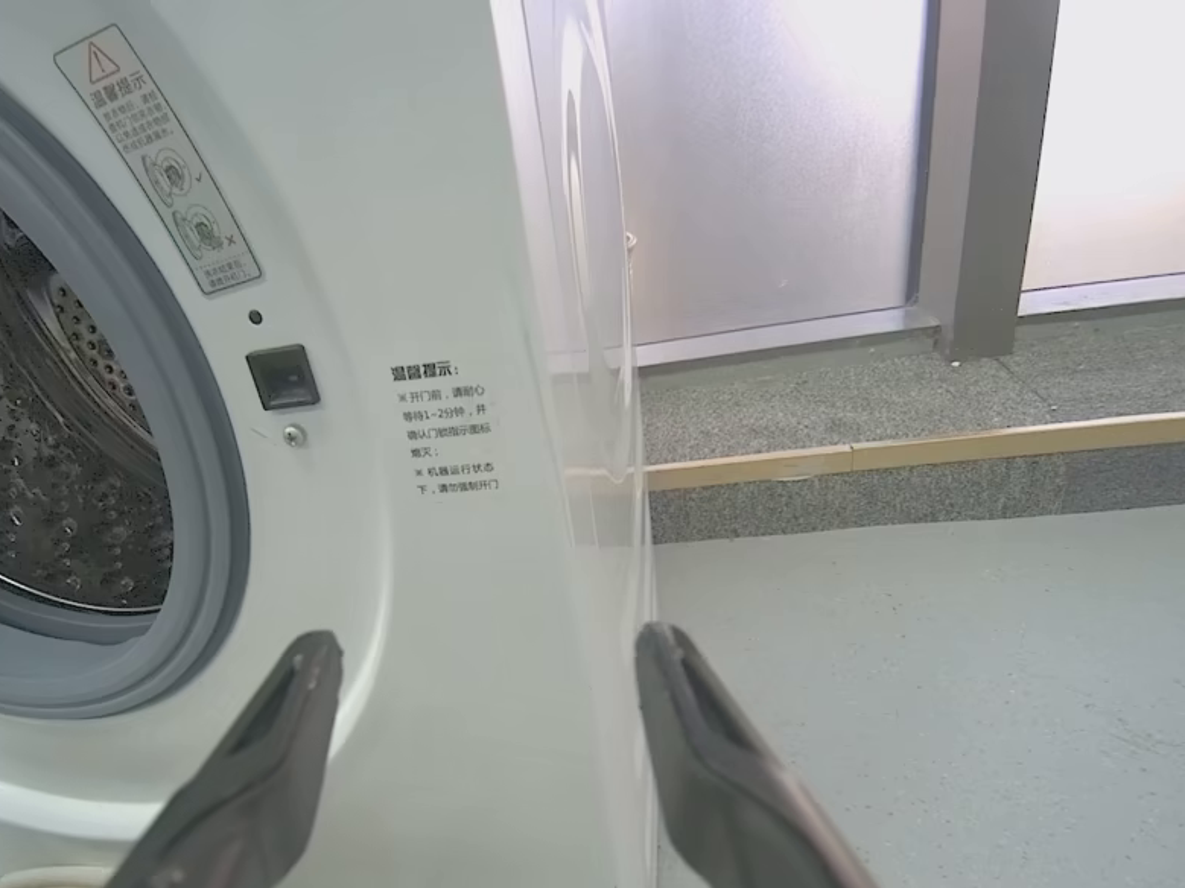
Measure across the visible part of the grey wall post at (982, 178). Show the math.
Physical span ≈ 13.6 cm
Endpoints: (927, 175), (1036, 182)
Span in pixels = √((1036 - 927)² + (182 - 175)²) = 109 px
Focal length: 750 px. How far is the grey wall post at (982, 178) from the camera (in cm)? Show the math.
Depth = focal length × physical span / span in pixels = 750 × 13.6 / 109 = 93.6 cm
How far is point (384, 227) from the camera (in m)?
0.220
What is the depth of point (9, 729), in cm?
43.6
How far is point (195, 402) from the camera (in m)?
0.282
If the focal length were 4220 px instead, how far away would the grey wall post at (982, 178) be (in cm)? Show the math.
Depth = focal length × physical span / span in pixels = 4220 × 13.6 / 109 = 526.5 cm
